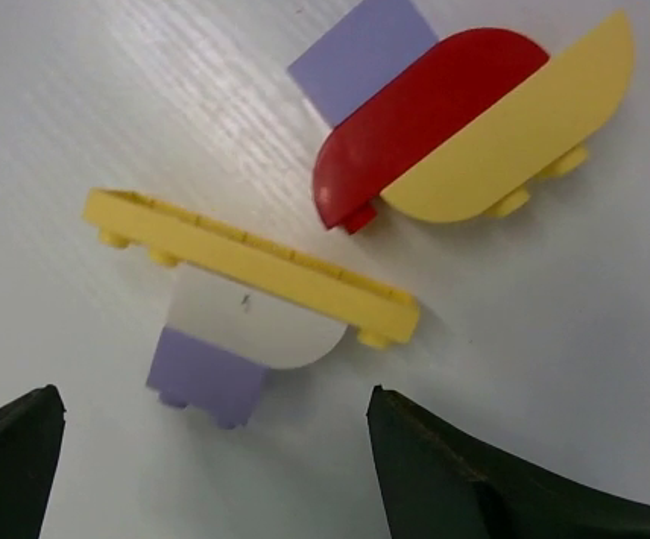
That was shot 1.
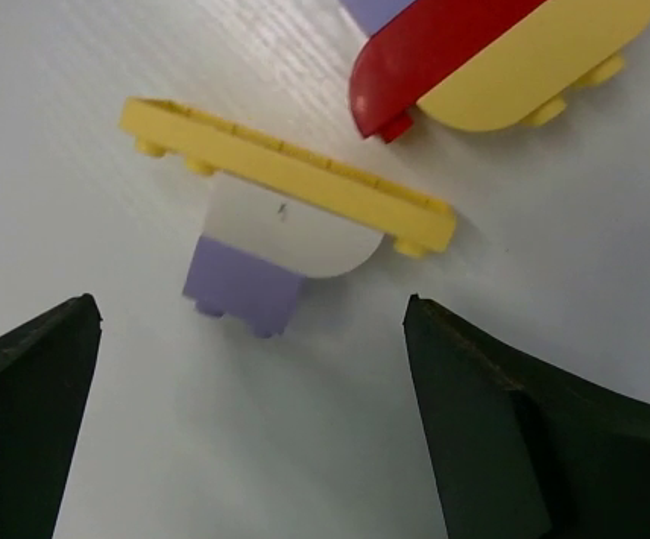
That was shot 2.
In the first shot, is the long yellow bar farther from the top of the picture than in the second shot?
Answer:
yes
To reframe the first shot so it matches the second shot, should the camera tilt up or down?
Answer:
down
